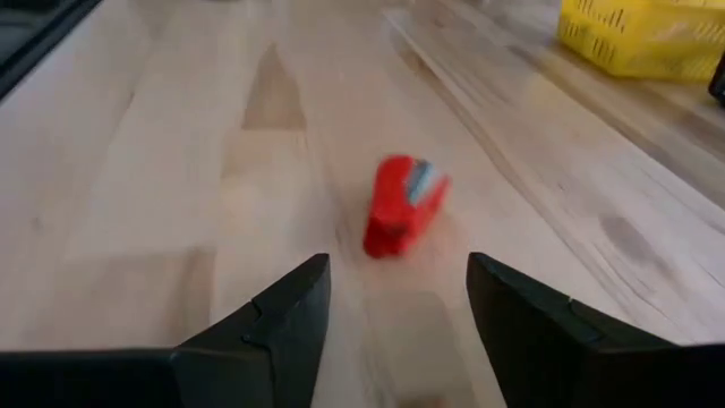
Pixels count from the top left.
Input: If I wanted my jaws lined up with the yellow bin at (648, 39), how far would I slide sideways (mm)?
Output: right by 191 millimeters
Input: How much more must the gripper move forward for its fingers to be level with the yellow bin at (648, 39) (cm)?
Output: 19.2 centimeters
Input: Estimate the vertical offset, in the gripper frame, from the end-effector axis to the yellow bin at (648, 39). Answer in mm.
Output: up by 76 millimeters
